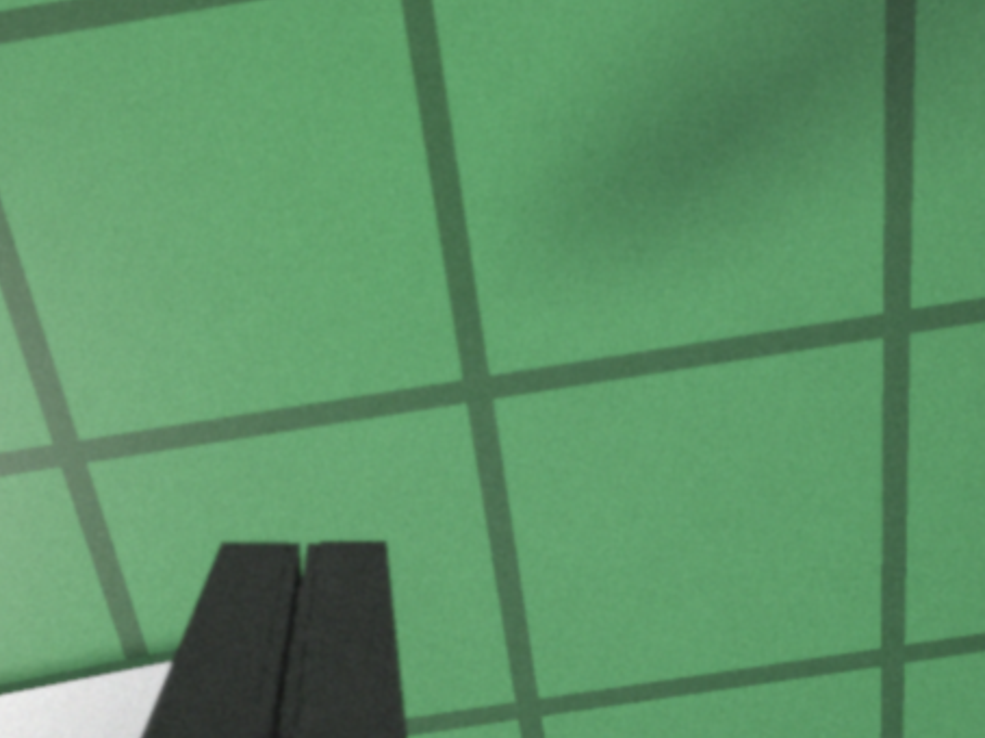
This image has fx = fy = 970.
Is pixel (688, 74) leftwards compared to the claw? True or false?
false
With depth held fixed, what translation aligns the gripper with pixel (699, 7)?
right 4.4cm, then up 5.3cm
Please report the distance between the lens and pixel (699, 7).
~11.2cm
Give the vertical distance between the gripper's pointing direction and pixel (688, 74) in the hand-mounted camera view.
up 4.6cm
